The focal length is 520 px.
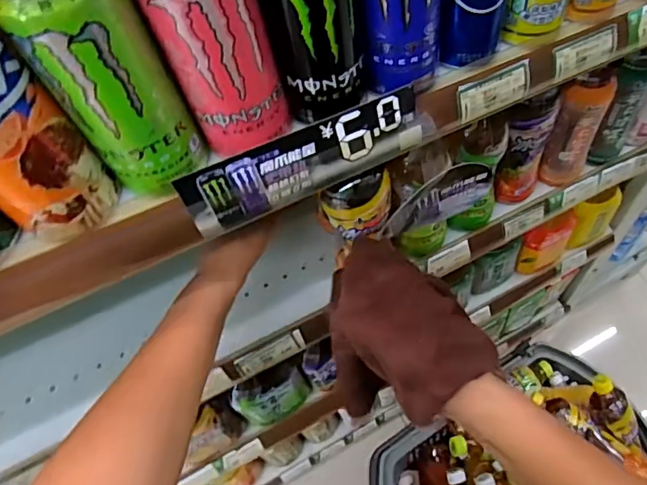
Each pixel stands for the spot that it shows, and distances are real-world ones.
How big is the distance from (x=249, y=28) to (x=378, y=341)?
226 millimetres

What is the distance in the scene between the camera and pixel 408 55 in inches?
12.74

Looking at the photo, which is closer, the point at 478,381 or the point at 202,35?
the point at 202,35

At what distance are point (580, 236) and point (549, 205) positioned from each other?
0.980ft

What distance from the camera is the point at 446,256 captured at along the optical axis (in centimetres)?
61.0

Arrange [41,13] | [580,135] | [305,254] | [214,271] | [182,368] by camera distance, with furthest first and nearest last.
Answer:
[305,254] → [580,135] → [214,271] → [182,368] → [41,13]

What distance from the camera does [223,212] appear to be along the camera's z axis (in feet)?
1.17

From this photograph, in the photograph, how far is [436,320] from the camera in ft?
1.21

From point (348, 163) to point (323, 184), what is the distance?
0.076ft

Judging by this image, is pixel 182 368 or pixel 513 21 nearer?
pixel 513 21

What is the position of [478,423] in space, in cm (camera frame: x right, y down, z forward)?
(10.9, 12.4, 36.6)

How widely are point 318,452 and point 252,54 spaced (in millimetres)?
1108

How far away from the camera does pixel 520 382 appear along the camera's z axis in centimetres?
98.0

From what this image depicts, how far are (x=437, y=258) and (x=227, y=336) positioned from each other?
0.25 metres

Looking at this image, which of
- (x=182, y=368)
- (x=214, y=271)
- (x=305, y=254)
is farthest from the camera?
(x=305, y=254)

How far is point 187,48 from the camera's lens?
10.64 inches

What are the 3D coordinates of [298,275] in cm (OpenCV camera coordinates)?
(-2.4, 3.5, 62.7)

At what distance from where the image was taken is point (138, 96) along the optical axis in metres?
0.28

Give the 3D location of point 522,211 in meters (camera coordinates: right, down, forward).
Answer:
(0.247, -0.038, 0.612)

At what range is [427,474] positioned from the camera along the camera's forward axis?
0.99 metres

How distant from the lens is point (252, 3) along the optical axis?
0.27 metres

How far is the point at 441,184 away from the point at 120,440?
0.871ft

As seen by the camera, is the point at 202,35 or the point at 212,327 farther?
the point at 212,327
